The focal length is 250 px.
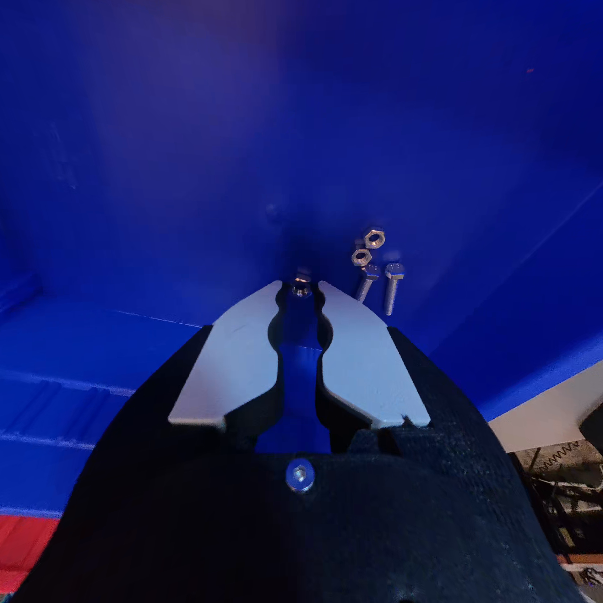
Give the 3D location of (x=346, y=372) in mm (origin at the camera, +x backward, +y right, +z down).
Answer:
(-77, 14, 21)

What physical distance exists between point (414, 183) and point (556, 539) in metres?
2.65

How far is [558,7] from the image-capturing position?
2.97 inches

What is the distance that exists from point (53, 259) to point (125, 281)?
0.04m

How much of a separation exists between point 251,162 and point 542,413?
0.33 meters

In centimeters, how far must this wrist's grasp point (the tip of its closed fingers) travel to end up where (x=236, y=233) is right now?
4.5

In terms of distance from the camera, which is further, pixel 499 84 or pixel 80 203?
pixel 80 203

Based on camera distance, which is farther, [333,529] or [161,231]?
[161,231]

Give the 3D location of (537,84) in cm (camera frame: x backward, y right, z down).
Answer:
(-8.7, 8.1, -7.4)

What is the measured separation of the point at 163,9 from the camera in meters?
0.08

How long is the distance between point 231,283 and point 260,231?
0.130 ft

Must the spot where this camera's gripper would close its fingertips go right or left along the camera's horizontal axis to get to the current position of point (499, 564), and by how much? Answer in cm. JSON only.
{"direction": "right", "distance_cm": 3.1}

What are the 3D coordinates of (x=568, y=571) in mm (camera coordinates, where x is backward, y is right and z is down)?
(-1214, 1284, 1296)

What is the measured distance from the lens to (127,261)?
0.14m

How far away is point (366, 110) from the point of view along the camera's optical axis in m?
0.09

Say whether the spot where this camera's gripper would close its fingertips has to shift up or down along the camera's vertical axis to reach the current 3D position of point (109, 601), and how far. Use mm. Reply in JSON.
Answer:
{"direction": "down", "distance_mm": 51}

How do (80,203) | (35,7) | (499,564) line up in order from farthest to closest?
(80,203), (35,7), (499,564)

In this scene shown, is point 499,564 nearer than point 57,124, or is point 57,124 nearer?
point 499,564

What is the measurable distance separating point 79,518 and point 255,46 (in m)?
0.13

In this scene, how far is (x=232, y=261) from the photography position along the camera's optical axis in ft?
0.45

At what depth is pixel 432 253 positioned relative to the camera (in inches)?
5.14

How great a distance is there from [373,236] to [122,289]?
0.491 feet

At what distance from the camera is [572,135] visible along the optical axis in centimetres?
9.6

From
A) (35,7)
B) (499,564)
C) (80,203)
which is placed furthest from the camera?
(80,203)

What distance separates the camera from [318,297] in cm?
12.2

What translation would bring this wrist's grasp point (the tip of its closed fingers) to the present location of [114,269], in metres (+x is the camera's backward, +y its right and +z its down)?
(0.000, -0.106, -0.010)

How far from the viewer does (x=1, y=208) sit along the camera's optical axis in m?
0.12
